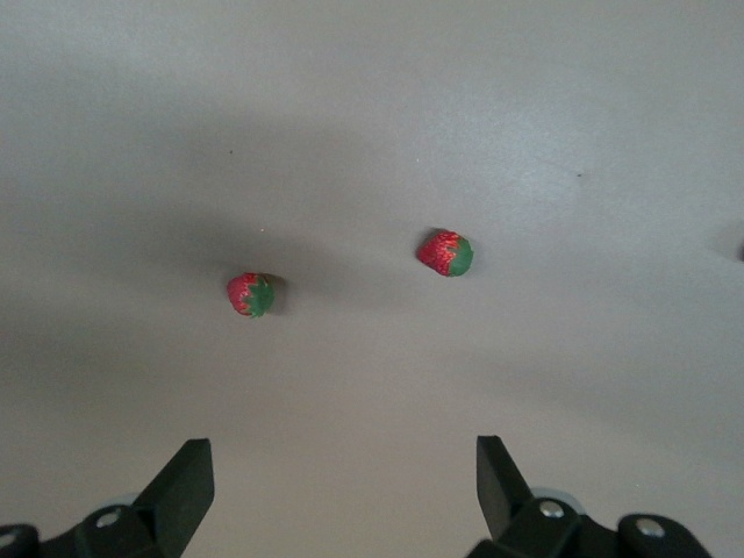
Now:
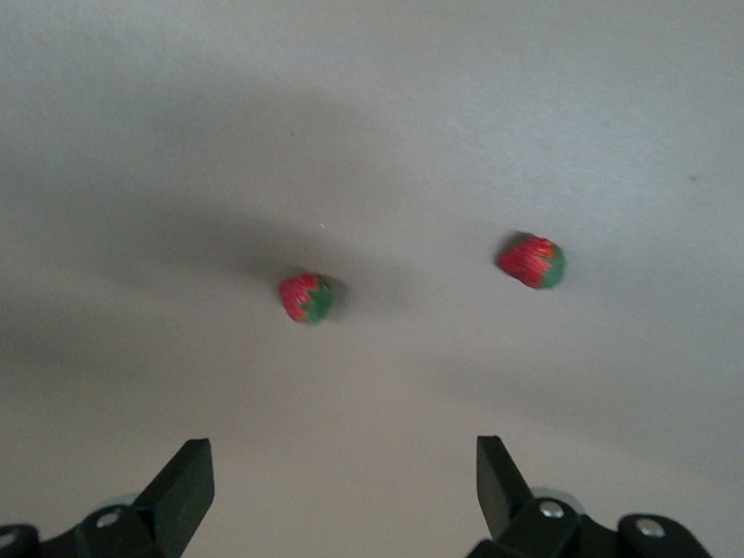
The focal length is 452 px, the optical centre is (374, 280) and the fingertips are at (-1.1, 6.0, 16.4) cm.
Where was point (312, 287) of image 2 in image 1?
[253, 284]
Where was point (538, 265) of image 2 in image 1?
[447, 255]
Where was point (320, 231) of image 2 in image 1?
[260, 234]
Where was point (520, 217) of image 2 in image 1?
[431, 214]
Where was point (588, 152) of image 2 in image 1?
[486, 156]
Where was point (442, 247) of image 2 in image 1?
[366, 243]
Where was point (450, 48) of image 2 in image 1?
[360, 74]
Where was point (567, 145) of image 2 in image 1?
[467, 151]
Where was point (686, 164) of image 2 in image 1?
[572, 164]
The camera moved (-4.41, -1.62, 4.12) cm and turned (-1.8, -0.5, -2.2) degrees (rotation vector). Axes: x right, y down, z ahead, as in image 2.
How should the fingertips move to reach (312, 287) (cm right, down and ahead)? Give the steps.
Same point in image 1: (253, 284)
Lens distortion: small
Corrected for the turn = (253, 284) rotated by (1.8, 0.5, 2.2) degrees = (257, 265)
Shift in x = 257 - 312 = -55 px
Pixels from centre = 257 - 374 = -117 px
Depth = (focal length · move right - pixels from centre · move ahead) / shift = (452 · (-4.41) - (-117) · 4.12) / (-55) = (-1993.32 - (-482.04)) / (-55) = -1511.28 / (-55) = 27.5 cm
Right of the camera = (x - centre x) · depth / focal length = (312 - 374) · 27.5 / 452 = -3.8 cm
Down from the camera = (y - centre y) · depth / focal length = (287 - 280) · 27.5 / 452 = 0.4 cm
From the fingertips = (right, down, depth) - fingertips = (-3.8, 0.4, 27.5) - (-1.1, 6.0, 16.4) = (-2.7, -5.6, 11.1) cm
If I closed now, would that point be between the fingertips? no
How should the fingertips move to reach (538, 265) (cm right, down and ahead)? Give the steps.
Same point in image 1: (447, 255)
Lens distortion: small
Corrected for the turn = (447, 255) rotated by (1.8, 0.5, 2.2) degrees = (452, 244)
Shift in x = 452 - 538 = -86 px
Pixels from centre = 452 - 374 = 78 px
Depth = (focal length · move right - pixels from centre · move ahead) / shift = (452 · (-4.41) - 78 · 4.12) / (-86) = (-1993.32 - 321.36) / (-86) = -2314.68 / (-86) = 26.9 cm
Right of the camera = (x - centre x) · depth / focal length = (538 - 374) · 26.9 / 452 = 9.8 cm
Down from the camera = (y - centre y) · depth / focal length = (265 - 280) · 26.9 / 452 = -0.9 cm
From the fingertips = (right, down, depth) - fingertips = (9.8, -0.9, 26.9) - (-1.1, 6.0, 16.4) = (10.9, -6.9, 10.5) cm
If I closed now, would that point be between the fingertips? no
